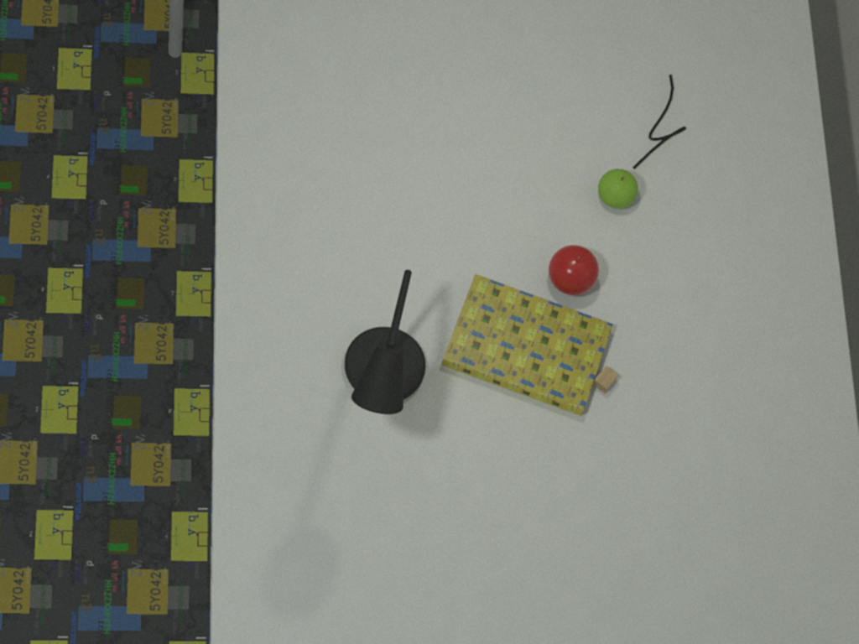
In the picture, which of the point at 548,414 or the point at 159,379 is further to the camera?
the point at 159,379

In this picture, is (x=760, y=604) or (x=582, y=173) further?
(x=582, y=173)

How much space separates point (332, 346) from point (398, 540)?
34.2cm

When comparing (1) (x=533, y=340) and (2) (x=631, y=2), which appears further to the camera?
(2) (x=631, y=2)

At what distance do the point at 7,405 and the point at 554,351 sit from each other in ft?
4.152

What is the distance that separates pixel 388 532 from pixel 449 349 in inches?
12.66

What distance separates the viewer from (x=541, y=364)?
354.0 centimetres

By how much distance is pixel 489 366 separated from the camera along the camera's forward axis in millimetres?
3528

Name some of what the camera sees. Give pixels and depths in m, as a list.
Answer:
- book (527, 345): 3.551 m

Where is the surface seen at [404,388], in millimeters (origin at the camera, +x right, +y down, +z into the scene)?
(-40, 106, 3501)

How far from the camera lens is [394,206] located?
3.654 m

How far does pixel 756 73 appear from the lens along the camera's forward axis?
3.849 m

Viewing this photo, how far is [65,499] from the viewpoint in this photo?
13.839ft

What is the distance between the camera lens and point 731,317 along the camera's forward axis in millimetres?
3644

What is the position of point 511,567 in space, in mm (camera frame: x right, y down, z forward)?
(127, 382, 3417)

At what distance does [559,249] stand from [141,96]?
134.4 cm

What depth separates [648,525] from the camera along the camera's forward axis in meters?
3.473

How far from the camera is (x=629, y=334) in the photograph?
3.609m
